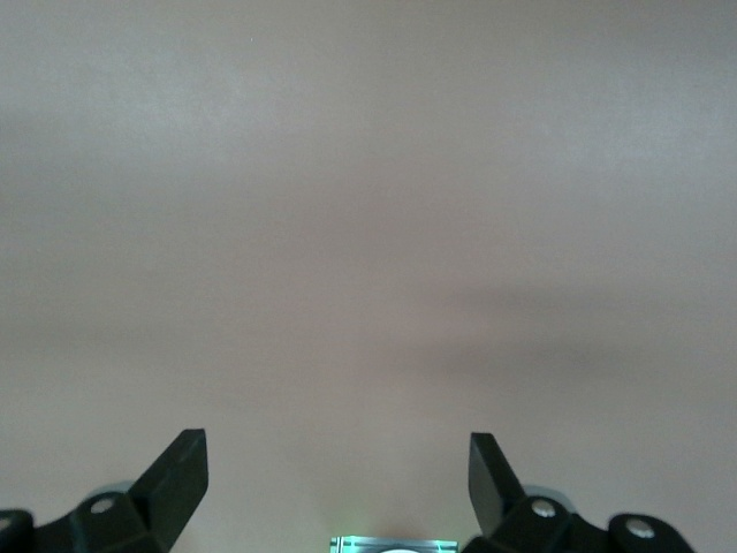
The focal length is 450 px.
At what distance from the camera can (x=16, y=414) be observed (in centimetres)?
61.5

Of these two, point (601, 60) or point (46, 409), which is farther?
point (46, 409)

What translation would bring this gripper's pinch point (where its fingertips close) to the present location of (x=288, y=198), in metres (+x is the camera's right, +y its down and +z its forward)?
(-0.092, -0.159, 0.391)

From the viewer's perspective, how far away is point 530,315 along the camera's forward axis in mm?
598

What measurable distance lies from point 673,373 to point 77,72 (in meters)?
0.86

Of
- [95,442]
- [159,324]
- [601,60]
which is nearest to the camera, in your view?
[601,60]

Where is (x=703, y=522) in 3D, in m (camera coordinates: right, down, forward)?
(0.511, 0.376, 0.682)

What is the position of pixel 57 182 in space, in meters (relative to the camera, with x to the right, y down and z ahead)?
(-0.388, -0.118, 0.545)

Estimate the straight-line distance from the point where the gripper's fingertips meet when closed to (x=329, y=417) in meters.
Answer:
0.49

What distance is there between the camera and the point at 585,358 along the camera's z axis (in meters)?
0.61

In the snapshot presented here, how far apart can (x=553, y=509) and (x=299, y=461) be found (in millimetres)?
599

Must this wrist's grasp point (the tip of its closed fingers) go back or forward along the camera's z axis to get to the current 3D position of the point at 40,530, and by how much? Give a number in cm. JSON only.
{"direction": "back", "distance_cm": 6.1}

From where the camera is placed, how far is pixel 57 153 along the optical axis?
1.760 feet

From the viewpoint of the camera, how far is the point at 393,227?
56.6 cm

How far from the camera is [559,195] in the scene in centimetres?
56.1

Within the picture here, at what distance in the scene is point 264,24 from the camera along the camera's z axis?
20.03 inches

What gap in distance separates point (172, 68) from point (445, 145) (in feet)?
1.10

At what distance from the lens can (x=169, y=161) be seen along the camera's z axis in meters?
0.54

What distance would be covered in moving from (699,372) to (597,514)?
262mm

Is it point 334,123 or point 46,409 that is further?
point 46,409

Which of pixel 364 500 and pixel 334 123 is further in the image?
pixel 364 500

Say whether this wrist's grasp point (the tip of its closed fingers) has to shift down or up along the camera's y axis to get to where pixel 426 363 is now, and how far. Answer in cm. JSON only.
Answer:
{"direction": "down", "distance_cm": 5.7}

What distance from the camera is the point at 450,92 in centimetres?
53.0

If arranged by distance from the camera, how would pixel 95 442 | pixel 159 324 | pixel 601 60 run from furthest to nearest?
1. pixel 95 442
2. pixel 159 324
3. pixel 601 60

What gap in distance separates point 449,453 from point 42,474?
0.59 meters

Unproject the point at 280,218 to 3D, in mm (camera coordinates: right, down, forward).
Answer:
(-114, -75, 561)

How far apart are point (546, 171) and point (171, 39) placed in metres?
0.47
